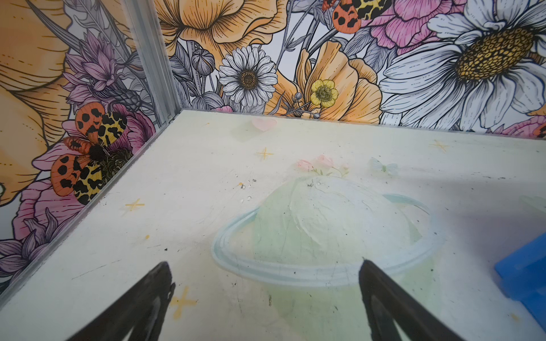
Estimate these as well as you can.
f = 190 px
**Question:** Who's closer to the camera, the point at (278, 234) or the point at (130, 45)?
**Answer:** The point at (278, 234).

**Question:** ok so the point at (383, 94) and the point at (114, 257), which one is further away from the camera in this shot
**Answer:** The point at (383, 94).

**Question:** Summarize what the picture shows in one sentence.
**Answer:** Two dark gripper fingers hover over a pale surface printed with a faded green ringed planet and yellow stars, with a blue object at the right and colorful floral panels behind.

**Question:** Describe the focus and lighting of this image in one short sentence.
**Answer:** The image is slightly soft and hazy, with fairly even lighting and a shadow near the blue object.

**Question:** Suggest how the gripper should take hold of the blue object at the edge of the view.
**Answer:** Center it in view, then grip opposite sides.

